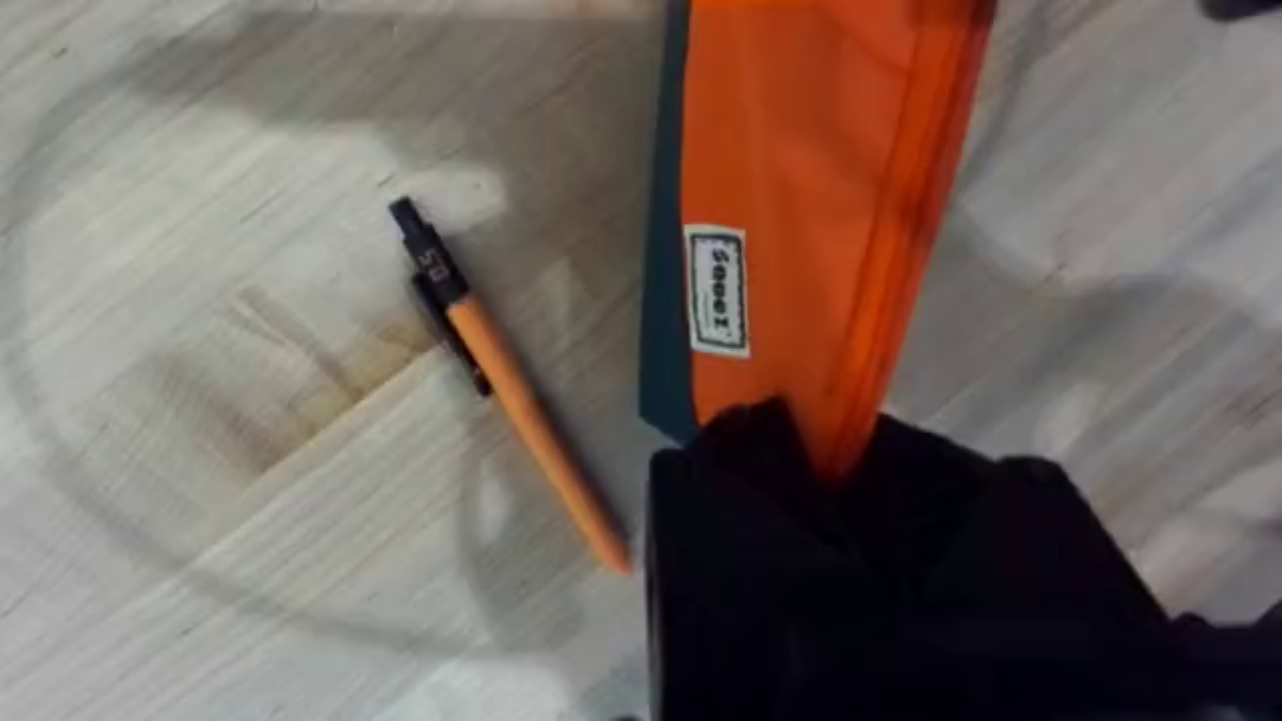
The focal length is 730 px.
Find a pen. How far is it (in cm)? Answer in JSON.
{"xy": [451, 307], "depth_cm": 21.9}
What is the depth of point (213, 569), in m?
0.227
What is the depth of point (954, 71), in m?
0.149
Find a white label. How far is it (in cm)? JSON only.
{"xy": [714, 243], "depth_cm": 19.2}
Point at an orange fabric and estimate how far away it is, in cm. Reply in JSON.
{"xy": [830, 81], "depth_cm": 16.4}
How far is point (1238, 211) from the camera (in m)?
0.301
